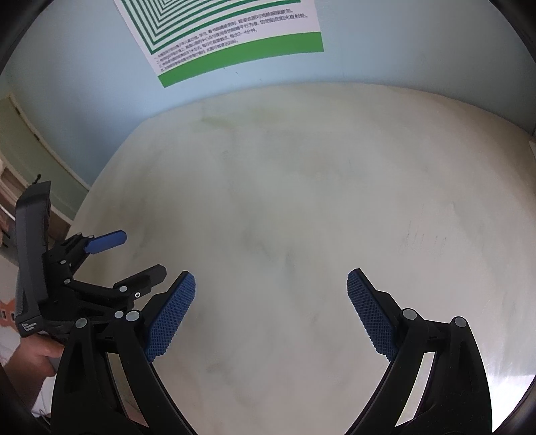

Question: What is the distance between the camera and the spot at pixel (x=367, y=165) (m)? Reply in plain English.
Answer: The spot at pixel (x=367, y=165) appears at a camera distance of 0.234 m.

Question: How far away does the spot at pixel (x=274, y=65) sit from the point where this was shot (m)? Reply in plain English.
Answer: The distance between the lens and the spot at pixel (x=274, y=65) is 0.403 m.

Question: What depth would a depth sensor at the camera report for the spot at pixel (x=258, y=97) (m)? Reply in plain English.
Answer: The depth at the spot at pixel (x=258, y=97) is 0.393 m.

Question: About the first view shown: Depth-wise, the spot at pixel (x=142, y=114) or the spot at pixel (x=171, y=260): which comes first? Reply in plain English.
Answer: Looking at the spot at pixel (x=142, y=114) and the spot at pixel (x=171, y=260), what sits nearer the lens is the spot at pixel (x=171, y=260).

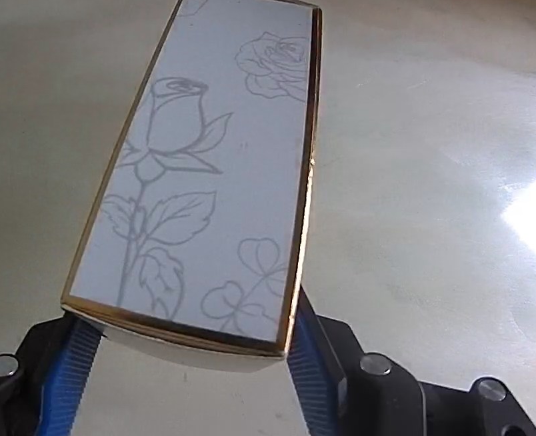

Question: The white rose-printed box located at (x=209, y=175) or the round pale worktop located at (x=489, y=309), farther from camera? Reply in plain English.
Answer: Ranking the white rose-printed box located at (x=209, y=175) and the round pale worktop located at (x=489, y=309) by depth, the farther comes out as the round pale worktop.

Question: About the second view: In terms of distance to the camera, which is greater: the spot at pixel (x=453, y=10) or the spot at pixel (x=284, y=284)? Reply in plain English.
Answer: Between the spot at pixel (x=453, y=10) and the spot at pixel (x=284, y=284), the one lying at greater depth is the spot at pixel (x=453, y=10).

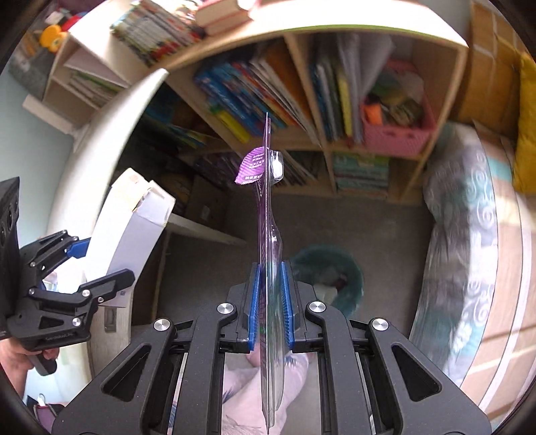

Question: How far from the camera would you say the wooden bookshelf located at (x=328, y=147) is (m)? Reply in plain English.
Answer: The range from the camera to the wooden bookshelf located at (x=328, y=147) is 0.544 m.

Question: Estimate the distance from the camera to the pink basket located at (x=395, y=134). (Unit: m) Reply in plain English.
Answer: Along the camera's viewing axis, the pink basket located at (x=395, y=134) is 0.389 m out.

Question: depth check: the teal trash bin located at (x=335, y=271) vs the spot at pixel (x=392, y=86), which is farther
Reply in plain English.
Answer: Of the two, the teal trash bin located at (x=335, y=271) and the spot at pixel (x=392, y=86), the farther is the teal trash bin located at (x=335, y=271).

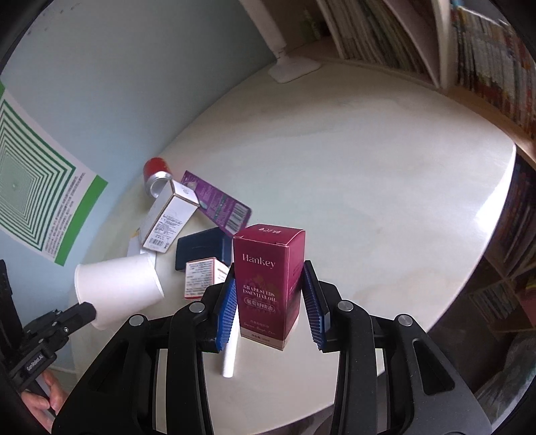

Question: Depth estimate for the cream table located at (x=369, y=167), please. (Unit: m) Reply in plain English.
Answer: In camera coordinates, the cream table located at (x=369, y=167) has a depth of 0.223 m.

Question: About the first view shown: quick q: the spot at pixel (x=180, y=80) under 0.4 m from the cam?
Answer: No

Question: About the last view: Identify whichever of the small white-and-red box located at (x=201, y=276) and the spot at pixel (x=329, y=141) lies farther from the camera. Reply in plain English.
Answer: Between the spot at pixel (x=329, y=141) and the small white-and-red box located at (x=201, y=276), the one that lies farther from the camera is the spot at pixel (x=329, y=141).

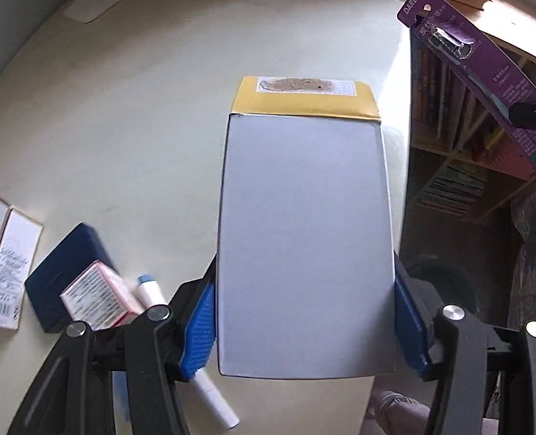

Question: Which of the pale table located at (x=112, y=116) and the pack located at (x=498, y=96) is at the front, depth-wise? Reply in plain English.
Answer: Comparing the pale table located at (x=112, y=116) with the pack located at (x=498, y=96), the nearer to the camera is the pack.

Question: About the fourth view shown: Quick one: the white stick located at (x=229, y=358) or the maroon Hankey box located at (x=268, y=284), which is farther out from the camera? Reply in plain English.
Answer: Between the maroon Hankey box located at (x=268, y=284) and the white stick located at (x=229, y=358), the object deeper in the scene is the white stick.

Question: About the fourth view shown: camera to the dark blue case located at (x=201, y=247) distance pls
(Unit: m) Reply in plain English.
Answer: The estimated depth of the dark blue case located at (x=201, y=247) from the camera is 0.251 m.

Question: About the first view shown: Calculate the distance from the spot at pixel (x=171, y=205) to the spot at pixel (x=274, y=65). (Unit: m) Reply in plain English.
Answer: The real-world distance between the spot at pixel (x=171, y=205) and the spot at pixel (x=274, y=65) is approximately 0.408 m.

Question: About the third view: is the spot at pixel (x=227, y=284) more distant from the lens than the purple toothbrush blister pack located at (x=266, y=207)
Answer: Yes

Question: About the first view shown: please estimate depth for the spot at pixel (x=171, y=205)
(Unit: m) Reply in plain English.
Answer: The spot at pixel (x=171, y=205) appears at a camera distance of 0.281 m.

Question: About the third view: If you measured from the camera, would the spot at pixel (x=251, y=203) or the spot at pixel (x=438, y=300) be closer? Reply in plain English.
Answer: Weighing the spot at pixel (x=251, y=203) against the spot at pixel (x=438, y=300) for camera distance, the nearer is the spot at pixel (x=438, y=300).

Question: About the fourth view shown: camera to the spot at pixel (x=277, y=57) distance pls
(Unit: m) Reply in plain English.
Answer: Seen from the camera, the spot at pixel (x=277, y=57) lies at a depth of 0.430 m.

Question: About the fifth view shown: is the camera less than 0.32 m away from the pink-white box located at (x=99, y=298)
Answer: Yes

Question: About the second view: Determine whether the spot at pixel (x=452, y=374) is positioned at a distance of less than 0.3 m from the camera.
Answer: Yes

